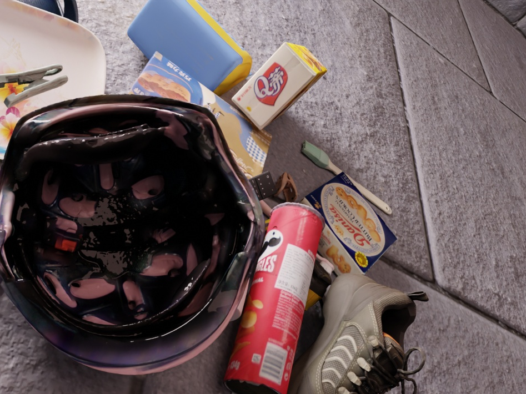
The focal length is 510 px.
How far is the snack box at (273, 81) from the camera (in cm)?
78.8
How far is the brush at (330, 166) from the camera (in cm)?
91.3
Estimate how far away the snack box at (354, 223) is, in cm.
80.3
